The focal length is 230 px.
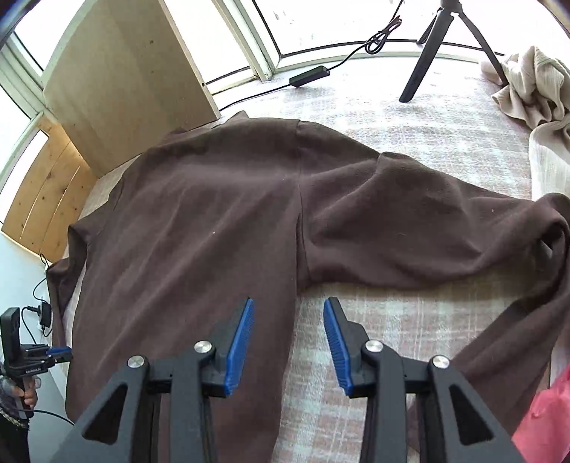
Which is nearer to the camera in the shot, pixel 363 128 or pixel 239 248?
pixel 239 248

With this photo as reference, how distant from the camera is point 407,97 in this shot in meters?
0.260

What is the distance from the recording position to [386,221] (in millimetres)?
175

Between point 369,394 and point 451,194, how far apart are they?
16.9 centimetres

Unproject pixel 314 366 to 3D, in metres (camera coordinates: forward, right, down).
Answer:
(0.158, 0.023, 0.105)

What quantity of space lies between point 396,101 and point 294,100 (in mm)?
173

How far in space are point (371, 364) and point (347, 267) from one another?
0.375 ft

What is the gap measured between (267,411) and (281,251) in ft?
0.435

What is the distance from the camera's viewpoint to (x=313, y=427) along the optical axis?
0.430 feet

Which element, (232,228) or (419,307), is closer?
(419,307)

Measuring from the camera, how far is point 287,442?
128mm

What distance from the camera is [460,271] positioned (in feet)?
0.468

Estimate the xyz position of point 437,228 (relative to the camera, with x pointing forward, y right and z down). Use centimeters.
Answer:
(15.9, 12.3, -0.4)

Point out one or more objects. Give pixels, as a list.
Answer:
- black tripod (434, 47)
- beige garment (538, 93)

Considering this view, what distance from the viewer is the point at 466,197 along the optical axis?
15.8cm

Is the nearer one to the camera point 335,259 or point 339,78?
point 335,259

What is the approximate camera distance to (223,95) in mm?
485

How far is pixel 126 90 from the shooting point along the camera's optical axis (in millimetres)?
336
